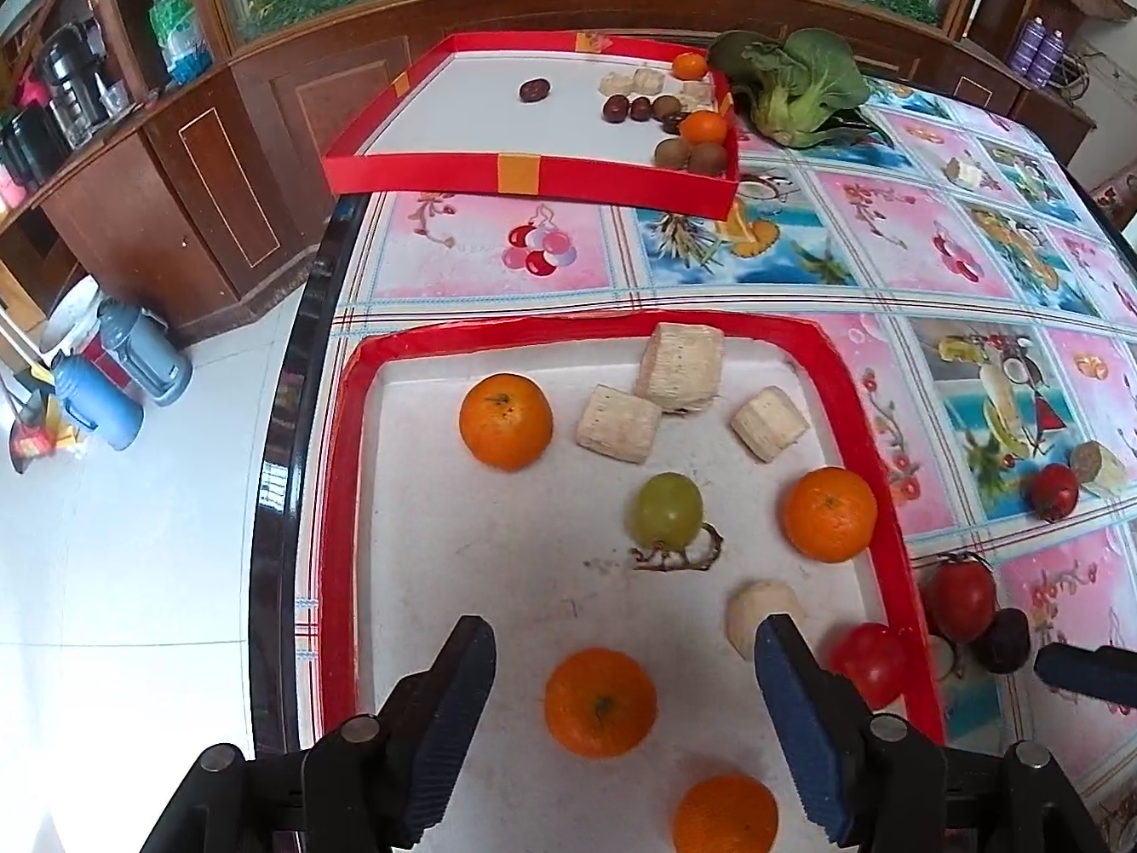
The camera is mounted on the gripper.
(1) If tape were laid horizontally from the left edge of the picture, which would it reach using less tape, the green grape @ (668, 510) or the dark fruit @ (1002, 641)?
Solution: The green grape.
(2) Would pushing the dark fruit @ (1002, 641) to the left, as seen from the camera, move it toward the orange @ (601, 703)?
Solution: Yes.
(3) When a scanner sweeps this picture from top to bottom, does it reach the green grape @ (668, 510) later than the orange @ (601, 703)?
Solution: No.
(4) After a horizontal flip of this frame, like a selfie preview, where would the red tomato @ (869, 661) appear: left or right?
Solution: Left.
